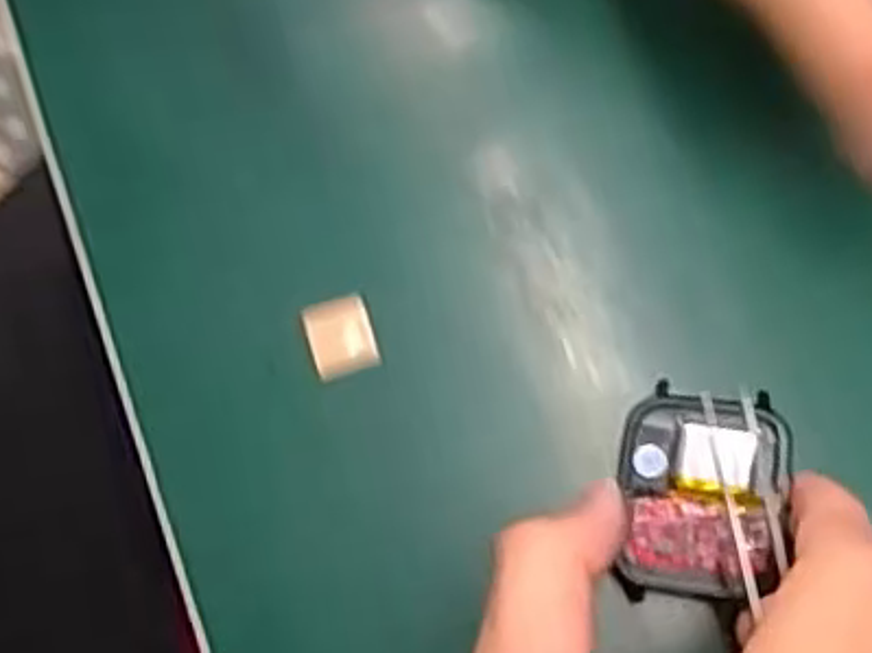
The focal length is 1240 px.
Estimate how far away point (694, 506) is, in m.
0.273
